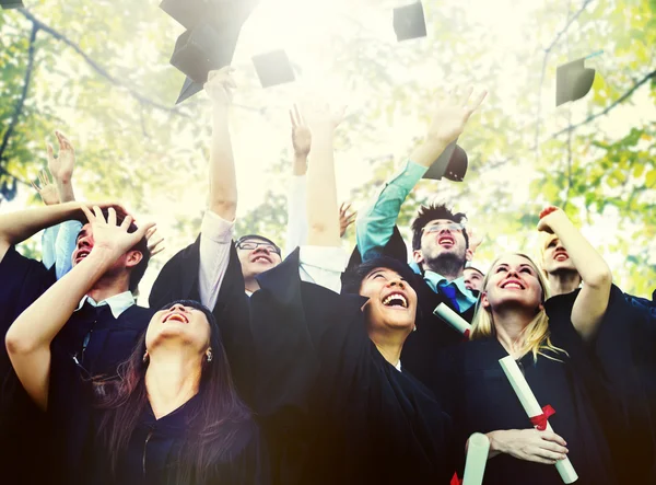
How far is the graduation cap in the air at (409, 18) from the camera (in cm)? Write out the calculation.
Edge pixels: (405, 5), (412, 39)
Physical size ≈ 17.0 cm
Apparent size = sqrt((412 - 405)^2 + (39 - 5)^2) = 35 px
Focal length ≈ 650 px
Depth = focal length * physical size / apparent size = 650 * 17.0 / 35 = 315.7 cm
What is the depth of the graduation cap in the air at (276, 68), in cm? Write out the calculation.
Edge pixels: (256, 74), (291, 64)
Physical size ≈ 17.4 cm
Apparent size = sqrt((291 - 256)^2 + (74 - 64)^2) = 36 px
Depth = focal length * physical size / apparent size = 650 * 17.4 / 36 = 314.2 cm
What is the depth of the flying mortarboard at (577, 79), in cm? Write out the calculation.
Edge pixels: (583, 58), (557, 106)
Physical size ≈ 27.1 cm
Apparent size = sqrt((583 - 557)^2 + (106 - 58)^2) = 55 px
Depth = focal length * physical size / apparent size = 650 * 27.1 / 55 = 320.3 cm
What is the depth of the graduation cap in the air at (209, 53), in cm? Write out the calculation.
Edge pixels: (172, 53), (233, 53)
Physical size ≈ 27.4 cm
Apparent size = 233 - 172 = 61 px
Depth = focal length * physical size / apparent size = 650 * 27.4 / 61 = 292.0 cm
